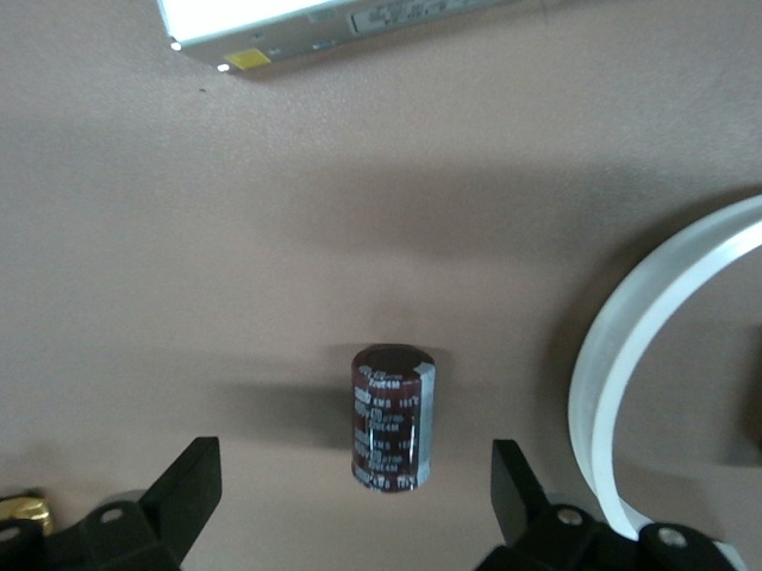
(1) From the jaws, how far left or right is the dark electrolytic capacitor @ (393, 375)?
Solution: The TCP must translate sideways to align with the dark electrolytic capacitor @ (393, 375), by 1.3 centimetres right.
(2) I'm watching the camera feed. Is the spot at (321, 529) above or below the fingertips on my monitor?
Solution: In the image, the spot at (321, 529) is below the fingertips.
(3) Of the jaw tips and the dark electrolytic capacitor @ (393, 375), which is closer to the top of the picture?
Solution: The dark electrolytic capacitor @ (393, 375) is nearer the top of the picture than the jaw tips.
